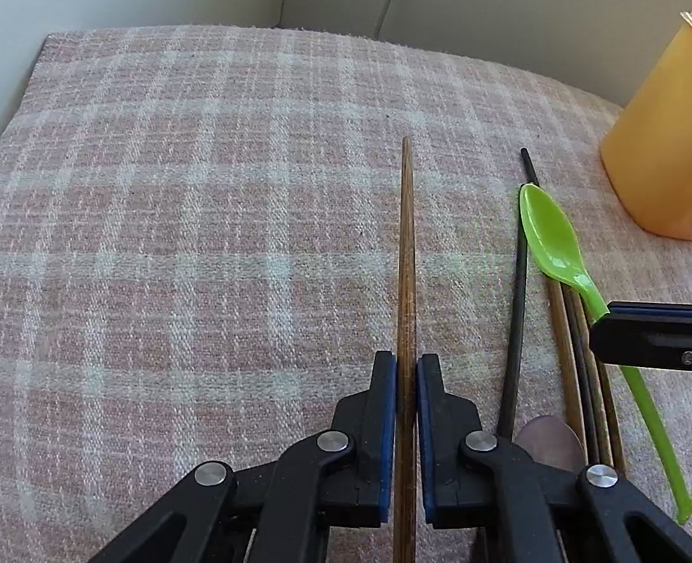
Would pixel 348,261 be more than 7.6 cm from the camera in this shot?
yes
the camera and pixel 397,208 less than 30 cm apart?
yes
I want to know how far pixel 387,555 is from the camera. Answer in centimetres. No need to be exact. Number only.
11
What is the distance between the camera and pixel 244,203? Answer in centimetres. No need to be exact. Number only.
16
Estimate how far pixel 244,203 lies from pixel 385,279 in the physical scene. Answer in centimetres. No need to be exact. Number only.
7
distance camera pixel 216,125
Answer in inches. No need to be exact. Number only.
7
